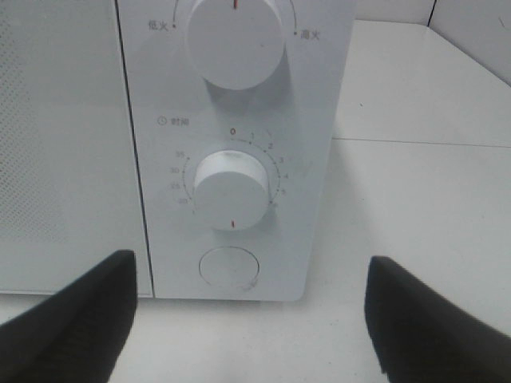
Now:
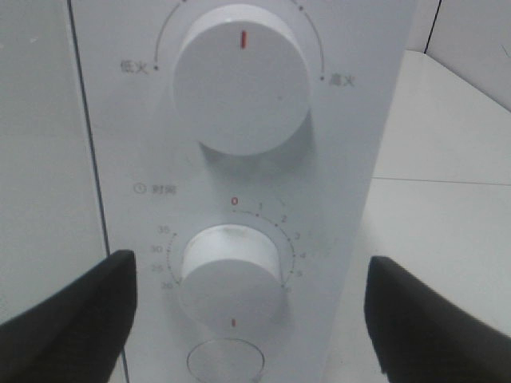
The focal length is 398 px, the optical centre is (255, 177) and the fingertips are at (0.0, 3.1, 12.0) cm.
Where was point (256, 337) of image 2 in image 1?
[252, 246]
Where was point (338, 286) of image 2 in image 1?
[314, 202]
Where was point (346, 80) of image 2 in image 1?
[313, 35]
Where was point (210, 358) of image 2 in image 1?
[217, 265]
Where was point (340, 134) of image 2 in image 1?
[310, 78]
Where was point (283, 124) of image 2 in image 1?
[265, 67]
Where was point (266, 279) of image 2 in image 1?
[256, 188]
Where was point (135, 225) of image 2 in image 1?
[158, 151]
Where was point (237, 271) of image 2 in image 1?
[234, 182]
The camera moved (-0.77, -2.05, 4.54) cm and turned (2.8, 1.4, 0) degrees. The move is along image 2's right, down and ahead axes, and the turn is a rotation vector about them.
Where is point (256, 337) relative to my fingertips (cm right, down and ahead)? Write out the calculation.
In image 1: (252, 246)
Lens distortion: small
With the camera's turn undone = (252, 246) rotated by (-2.8, -1.4, 0) degrees = (242, 266)
Parallax in y = 266 - 337 = -71 px
Pixels from centre = 266 - 177 = 89 px
Depth = (focal length * move down - pixels from centre * move ahead) / parallax = (398 * (-2.05) - 89 * 4.54) / (-71) = (-815.9 - 404.06) / (-71) = -1219.96 / (-71) = 17.2 cm
Right of the camera = (x - centre x) * depth / focal length = (256 - 255) * 17.2 / 398 = 0.0 cm
Down from the camera = (y - centre y) * depth / focal length = (337 - 177) * 17.2 / 398 = 6.9 cm
From the fingertips = (right, down, depth) - fingertips = (0.0, 6.9, 17.2) - (0.0, 3.1, 12.0) = (0.0, 3.8, 5.2) cm
Between the fingers? no
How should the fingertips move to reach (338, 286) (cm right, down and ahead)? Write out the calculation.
In image 1: (314, 202)
Lens distortion: small
With the camera's turn undone = (314, 202) rotated by (-2.8, -1.4, 0) degrees = (304, 221)
Parallax in y = 221 - 286 = -65 px
Pixels from centre = 221 - 177 = 44 px
Depth = (focal length * move down - pixels from centre * move ahead) / parallax = (398 * (-2.05) - 44 * 4.54) / (-65) = (-815.9 - 199.76) / (-65) = -1015.66 / (-65) = 15.6 cm
Right of the camera = (x - centre x) * depth / focal length = (338 - 255) * 15.6 / 398 = 3.3 cm
Down from the camera = (y - centre y) * depth / focal length = (286 - 177) * 15.6 / 398 = 4.3 cm
From the fingertips = (right, down, depth) - fingertips = (3.3, 4.3, 15.6) - (0.0, 3.1, 12.0) = (3.3, 1.2, 3.6) cm
Between the fingers? no
